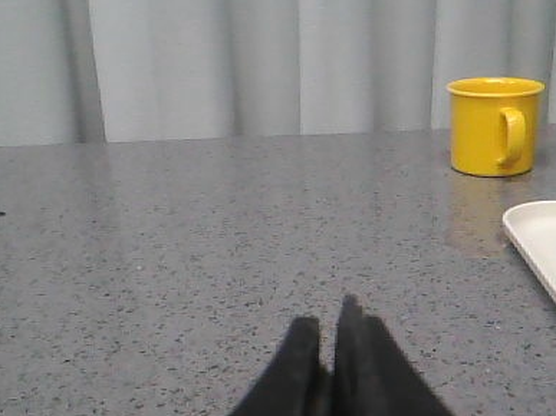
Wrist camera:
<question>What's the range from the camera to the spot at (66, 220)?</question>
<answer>Roughly 20.3 in</answer>
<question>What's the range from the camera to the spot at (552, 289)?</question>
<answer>Roughly 13.1 in</answer>
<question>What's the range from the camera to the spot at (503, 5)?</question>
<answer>Roughly 26.6 in</answer>
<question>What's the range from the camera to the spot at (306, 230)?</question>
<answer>Roughly 18.2 in</answer>
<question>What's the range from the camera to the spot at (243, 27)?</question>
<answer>Roughly 27.6 in</answer>
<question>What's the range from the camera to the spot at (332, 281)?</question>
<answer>Roughly 15.1 in</answer>
